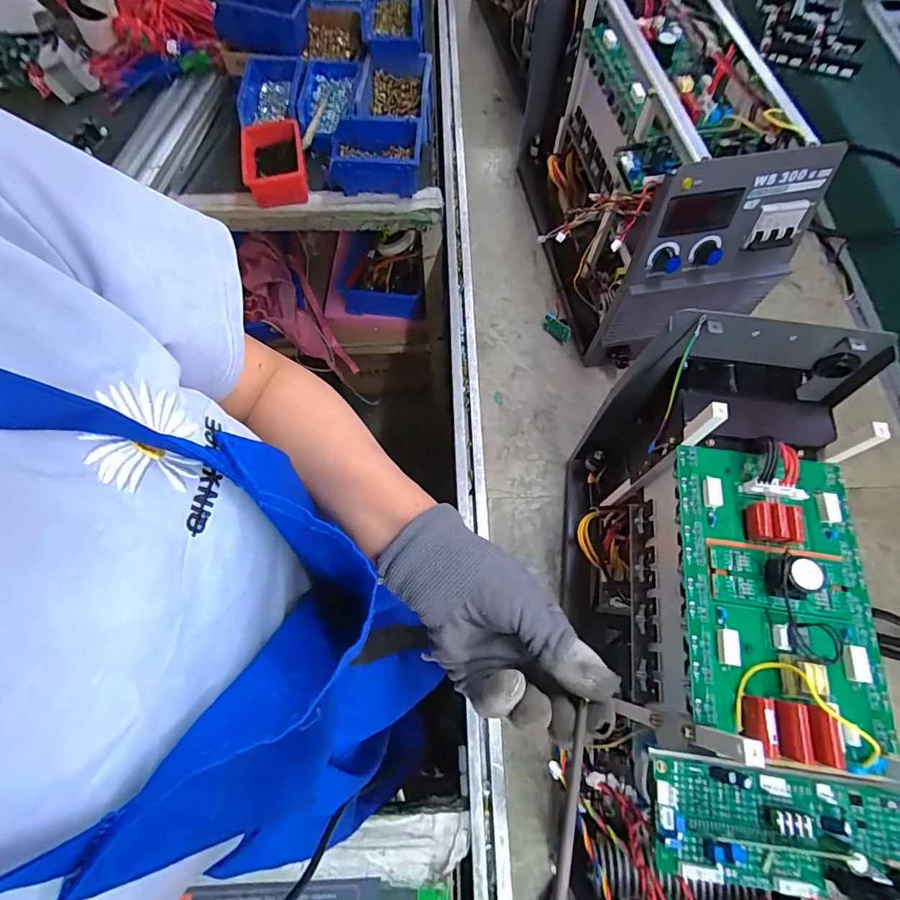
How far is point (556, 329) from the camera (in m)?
0.700
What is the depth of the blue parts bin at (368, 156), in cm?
78.1
